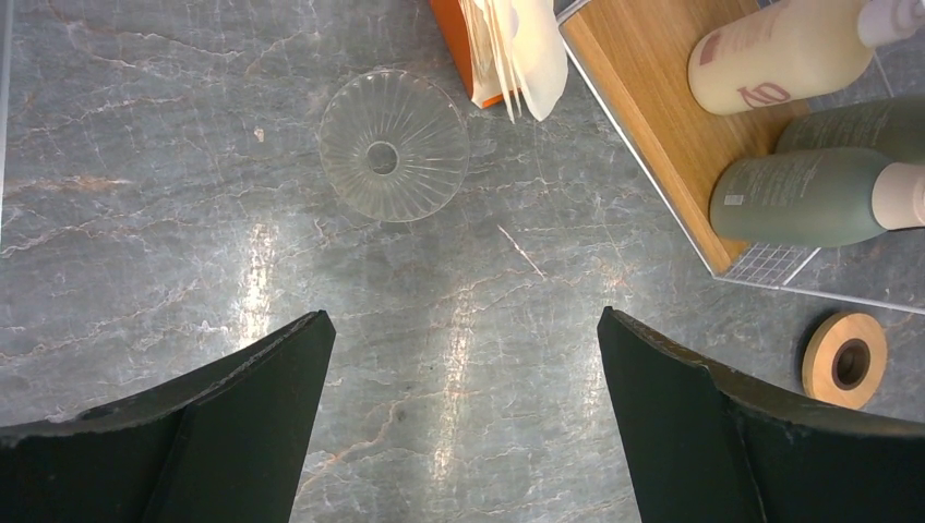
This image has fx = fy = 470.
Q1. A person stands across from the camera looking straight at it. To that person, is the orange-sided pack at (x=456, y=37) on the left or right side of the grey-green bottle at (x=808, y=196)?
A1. Right

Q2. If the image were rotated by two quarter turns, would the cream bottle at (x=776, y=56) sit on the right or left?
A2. Left

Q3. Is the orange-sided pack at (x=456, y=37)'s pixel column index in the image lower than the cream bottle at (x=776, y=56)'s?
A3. Yes

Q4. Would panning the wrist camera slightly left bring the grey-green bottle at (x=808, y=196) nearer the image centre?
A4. No

